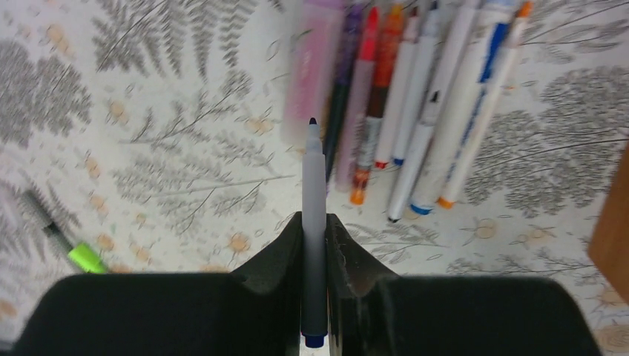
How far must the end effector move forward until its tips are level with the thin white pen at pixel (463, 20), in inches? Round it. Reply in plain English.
It's 3 inches.

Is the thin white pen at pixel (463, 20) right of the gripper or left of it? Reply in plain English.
From what I can see, right.

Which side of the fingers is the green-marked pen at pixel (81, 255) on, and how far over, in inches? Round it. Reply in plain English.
That's 9 inches left.

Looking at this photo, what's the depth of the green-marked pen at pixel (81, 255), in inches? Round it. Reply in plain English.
Approximately 12 inches.

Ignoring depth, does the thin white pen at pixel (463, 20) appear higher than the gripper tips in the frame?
Yes.

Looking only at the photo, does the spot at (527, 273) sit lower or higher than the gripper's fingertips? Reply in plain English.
The spot at (527, 273) is lower in the photo.

